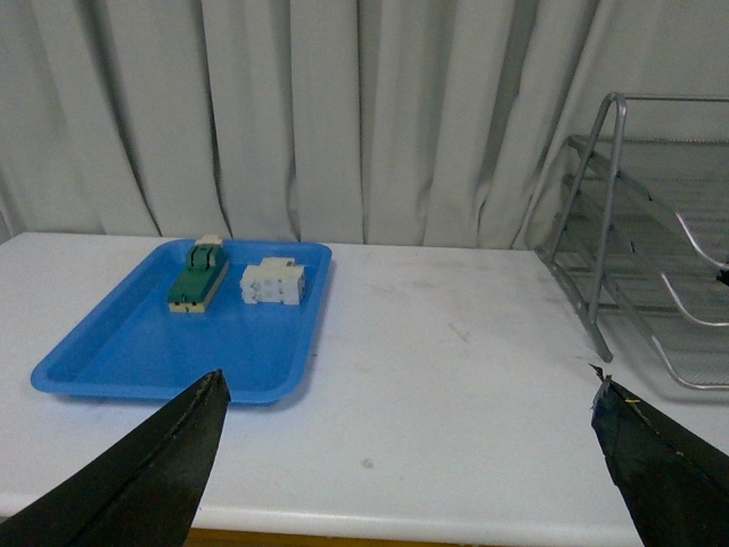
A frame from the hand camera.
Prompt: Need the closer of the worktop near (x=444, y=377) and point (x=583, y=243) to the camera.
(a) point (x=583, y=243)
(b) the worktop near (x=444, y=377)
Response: (b) the worktop near (x=444, y=377)

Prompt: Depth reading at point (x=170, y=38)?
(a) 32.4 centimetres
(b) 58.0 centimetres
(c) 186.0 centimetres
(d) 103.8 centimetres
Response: (b) 58.0 centimetres

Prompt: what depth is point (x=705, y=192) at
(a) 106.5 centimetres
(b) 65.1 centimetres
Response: (b) 65.1 centimetres

